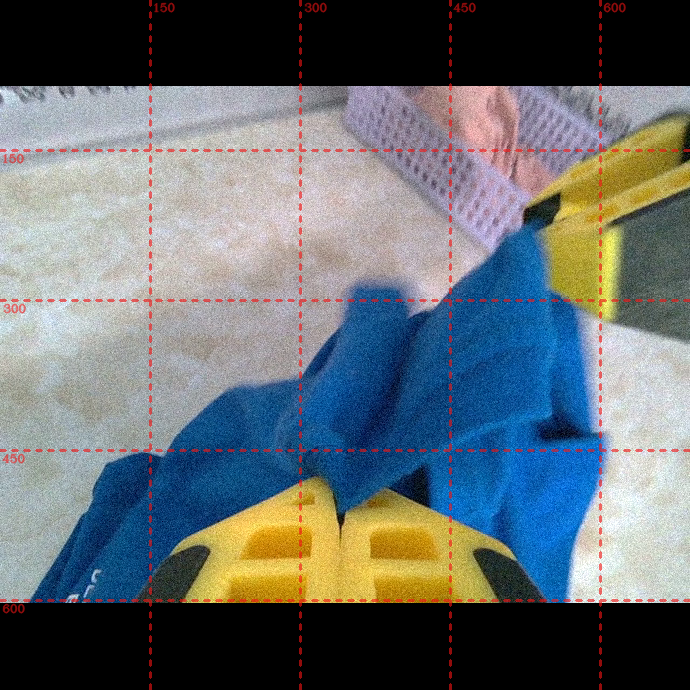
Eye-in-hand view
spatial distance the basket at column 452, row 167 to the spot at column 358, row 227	4.9 inches
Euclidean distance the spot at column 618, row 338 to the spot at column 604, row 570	10.1 inches
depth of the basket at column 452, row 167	18.3 inches
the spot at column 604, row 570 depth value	12.5 inches
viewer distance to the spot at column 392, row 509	3.0 inches
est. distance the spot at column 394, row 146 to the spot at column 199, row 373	14.5 inches
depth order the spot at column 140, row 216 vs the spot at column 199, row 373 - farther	The spot at column 140, row 216
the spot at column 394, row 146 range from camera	20.2 inches
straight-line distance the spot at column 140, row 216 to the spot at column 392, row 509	15.7 inches
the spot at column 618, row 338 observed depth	18.4 inches
